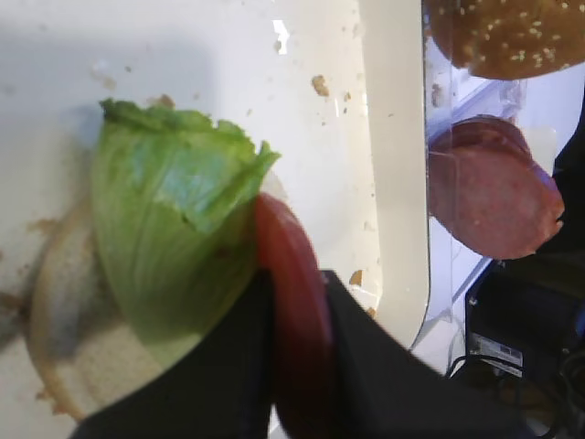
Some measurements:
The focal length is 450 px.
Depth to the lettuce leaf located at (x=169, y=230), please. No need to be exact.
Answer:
Somewhere near 108 mm.
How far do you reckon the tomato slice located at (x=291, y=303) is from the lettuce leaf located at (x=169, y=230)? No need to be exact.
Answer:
~35 mm
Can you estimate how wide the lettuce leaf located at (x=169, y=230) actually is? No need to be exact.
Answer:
I'd say 42 mm.
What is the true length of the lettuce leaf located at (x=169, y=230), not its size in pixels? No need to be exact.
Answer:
Roughly 63 mm at its longest.
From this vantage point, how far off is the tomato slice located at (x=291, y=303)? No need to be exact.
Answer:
I'd estimate 95 mm.
